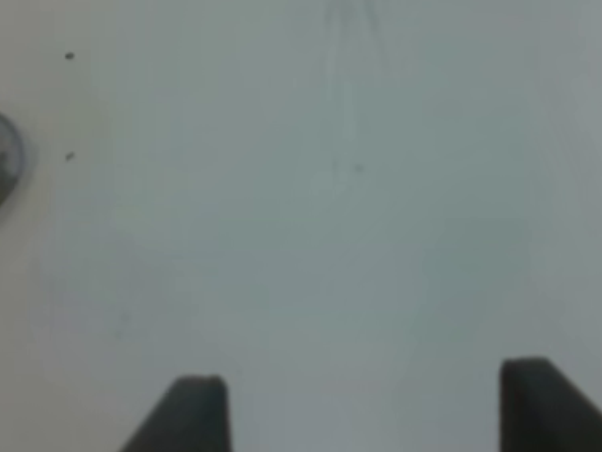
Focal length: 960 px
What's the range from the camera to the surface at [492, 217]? 12.3 inches.
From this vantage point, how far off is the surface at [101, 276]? 12.6 inches.
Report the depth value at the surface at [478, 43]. 14.1 inches.
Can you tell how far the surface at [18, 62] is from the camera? 15.2 inches.
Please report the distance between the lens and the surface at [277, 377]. 11.4 inches.
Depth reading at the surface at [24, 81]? 14.9 inches.
